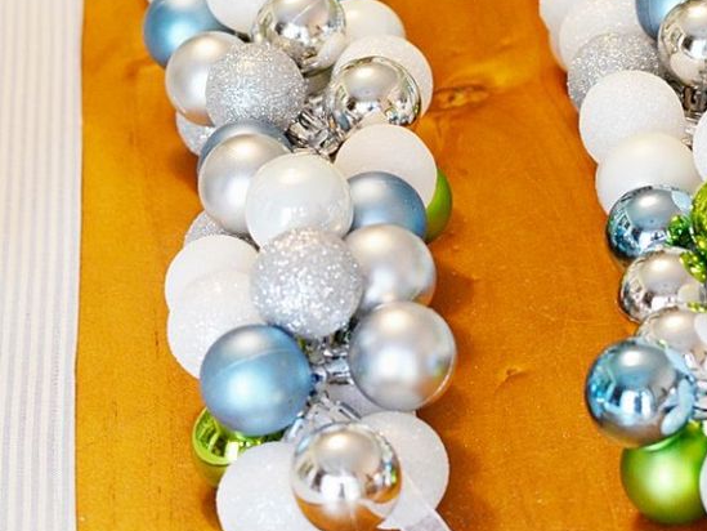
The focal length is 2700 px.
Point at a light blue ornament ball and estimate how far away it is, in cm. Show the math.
Position in the image: (255, 379)
Endpoints: (209, 411), (301, 348)
Size in pixels = sqrt((301 - 209)**2 + (411 - 348)**2) = 112 px
Actual size ~ 3.1 cm
Depth = focal length * actual size / size in pixels = 2700 * 3.1 / 112 = 74.7 cm
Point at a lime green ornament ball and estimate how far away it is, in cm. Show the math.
Position in the image: (667, 476)
Endpoints: (645, 517), (697, 423)
Size in pixels = sqrt((697 - 645)**2 + (517 - 423)**2) = 107 px
Actual size ~ 2.9 cm
Depth = focal length * actual size / size in pixels = 2700 * 2.9 / 107 = 73.2 cm
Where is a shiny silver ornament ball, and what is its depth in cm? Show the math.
Position in the image: (307, 282)
Endpoints: (264, 245), (349, 321)
Size in pixels = sqrt((349 - 264)**2 + (321 - 245)**2) = 114 px
Actual size ~ 3.2 cm
Depth = focal length * actual size / size in pixels = 2700 * 3.2 / 114 = 75.8 cm
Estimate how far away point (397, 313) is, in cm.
75.9
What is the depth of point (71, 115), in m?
0.923
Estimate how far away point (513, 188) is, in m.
0.876
